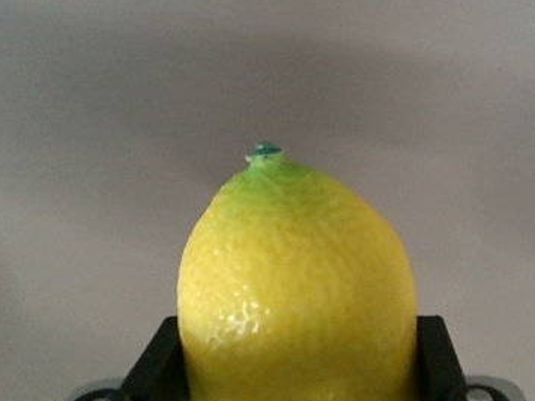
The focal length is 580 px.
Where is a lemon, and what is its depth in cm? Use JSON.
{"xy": [298, 296], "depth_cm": 11.9}
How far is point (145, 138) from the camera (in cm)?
29.1
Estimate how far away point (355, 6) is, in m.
0.231
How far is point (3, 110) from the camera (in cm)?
30.4
